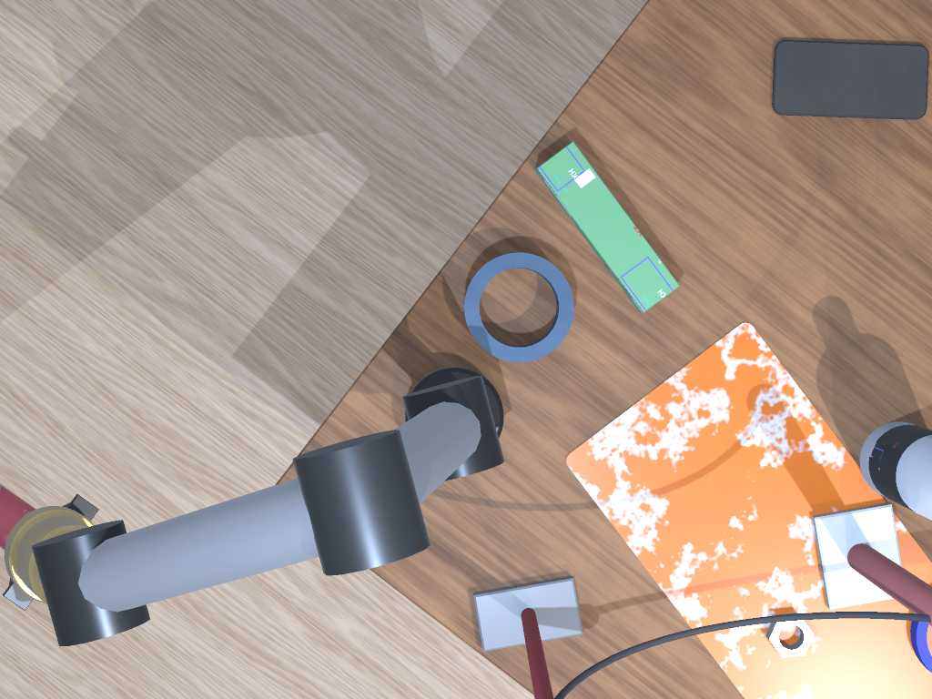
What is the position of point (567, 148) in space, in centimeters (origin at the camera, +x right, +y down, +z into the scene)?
(9.7, -19.1, 173.6)

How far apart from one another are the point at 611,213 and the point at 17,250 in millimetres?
1238

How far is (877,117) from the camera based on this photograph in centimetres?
176.7

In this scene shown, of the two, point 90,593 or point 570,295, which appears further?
point 570,295

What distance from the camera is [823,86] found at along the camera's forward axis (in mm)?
1765

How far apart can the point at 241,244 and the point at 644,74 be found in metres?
1.05

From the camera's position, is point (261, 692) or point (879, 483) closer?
point (879, 483)

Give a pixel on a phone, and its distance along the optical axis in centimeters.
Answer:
(850, 79), 176.4 centimeters

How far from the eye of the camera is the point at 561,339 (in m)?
1.73

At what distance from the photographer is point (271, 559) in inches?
48.53

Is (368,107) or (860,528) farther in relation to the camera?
(368,107)

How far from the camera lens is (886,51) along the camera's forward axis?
1.76m

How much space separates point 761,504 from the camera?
1.79 metres

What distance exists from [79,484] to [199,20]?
0.71 metres

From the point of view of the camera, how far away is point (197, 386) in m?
2.69

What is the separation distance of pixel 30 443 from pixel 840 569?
1.37m

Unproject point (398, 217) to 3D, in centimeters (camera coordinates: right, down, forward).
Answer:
(-10.0, -19.4, 268.2)

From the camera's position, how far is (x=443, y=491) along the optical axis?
178.7cm
